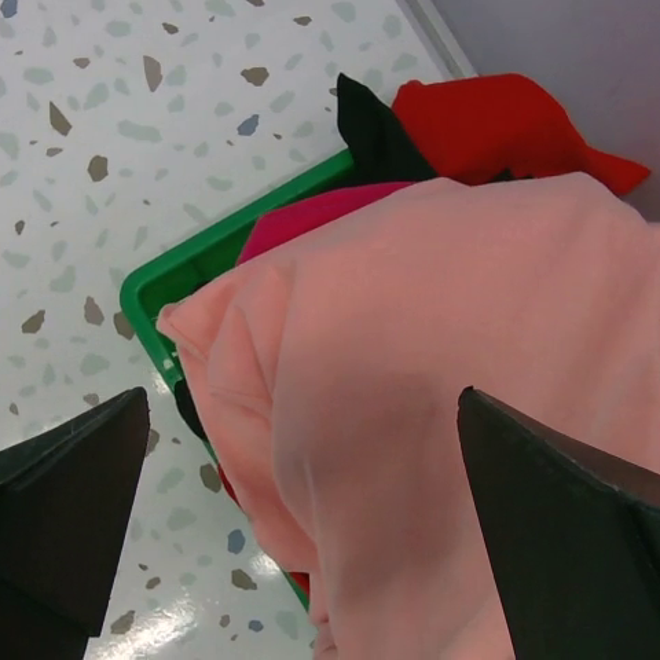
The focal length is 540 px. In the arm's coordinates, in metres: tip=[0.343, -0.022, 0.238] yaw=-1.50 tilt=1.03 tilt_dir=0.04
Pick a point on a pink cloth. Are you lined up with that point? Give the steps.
Pink cloth: pixel (330, 354)
Where the gripper would land, going straight down: (298, 406)
Error right in the picture ≈ 0.010 m
Error up in the picture ≈ 0.017 m
Picture right, in the arm's axes = (cos(yaw), sin(yaw)) = (cos(-1.50), sin(-1.50)) = (0.071, -0.997)
Picture up, in the arm's axes = (-sin(yaw), cos(yaw)) = (0.997, 0.071)
Move = error right × picture right + error up × picture up = 0.010 × (0.071, -0.997) + 0.017 × (0.997, 0.071) = (0.018, -0.009) m
Target = tip + move = (0.343, -0.022) + (0.018, -0.009) = (0.361, -0.031) m
Distance to move = √(0.018² + (-0.009)²) = 0.02012 m
Lined up (within 0.02 m)? 0.02012 ≥ 0.02, so no
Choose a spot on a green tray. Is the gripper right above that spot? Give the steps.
Green tray: pixel (205, 255)
Where the gripper would land, going straight down: (298, 406)
Error right in the picture ≈ -0.053 m
Error up in the picture ≈ 0.093 m
Picture right, in the arm's axes = (cos(yaw), sin(yaw)) = (cos(-1.50), sin(-1.50)) = (0.071, -0.997)
Picture up, in the arm's axes = (-sin(yaw), cos(yaw)) = (0.997, 0.071)
Move = error right × picture right + error up × picture up = -0.053 × (0.071, -0.997) + 0.093 × (0.997, 0.071) = (0.089, 0.059) m
Target = tip + move = (0.343, -0.022) + (0.089, 0.059) = (0.432, 0.037) m
Distance to move = √(0.089² + 0.059²) = 0.107 m
Lined up (within 0.02 m)? 0.107 ≥ 0.02, so no
